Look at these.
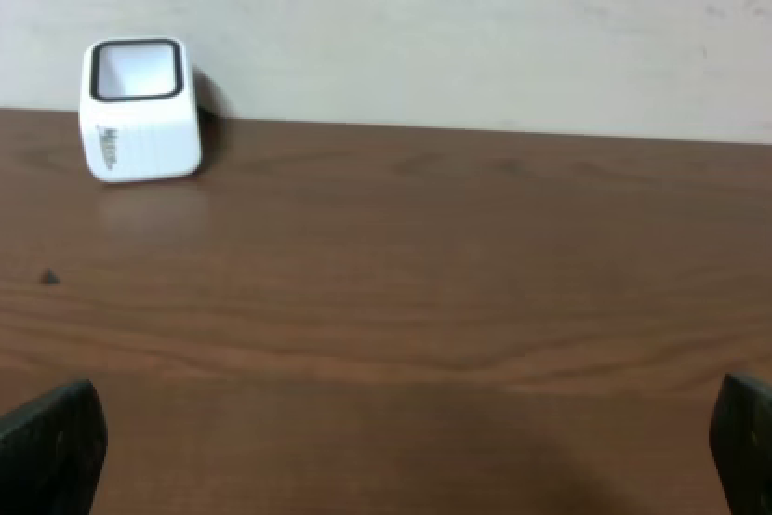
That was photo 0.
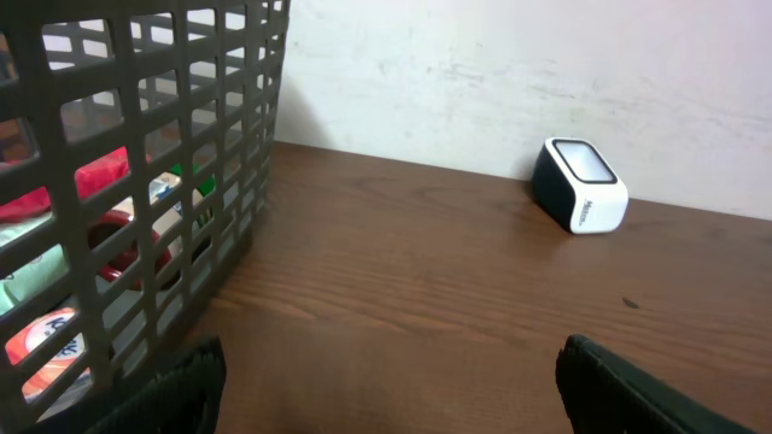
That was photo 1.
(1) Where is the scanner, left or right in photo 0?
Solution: Left.
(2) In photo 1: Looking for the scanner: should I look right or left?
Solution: Right.
